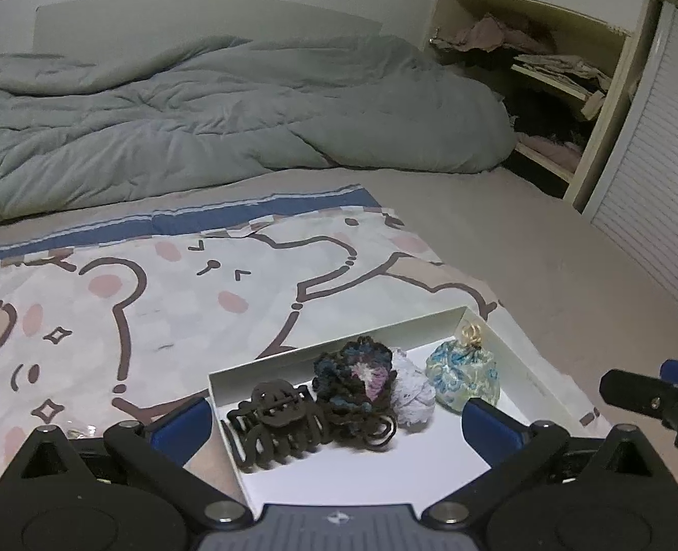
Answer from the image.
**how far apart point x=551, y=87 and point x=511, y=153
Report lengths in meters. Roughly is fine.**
I get 0.31 m.

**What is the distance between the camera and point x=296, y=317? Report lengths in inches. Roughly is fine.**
It's about 17 in away.

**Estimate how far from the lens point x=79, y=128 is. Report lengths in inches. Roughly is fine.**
The camera is 22 in from point x=79, y=128.

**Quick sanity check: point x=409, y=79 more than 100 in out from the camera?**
No

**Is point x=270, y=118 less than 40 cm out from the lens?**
No

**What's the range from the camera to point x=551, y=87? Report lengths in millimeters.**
I'd say 1060 mm.

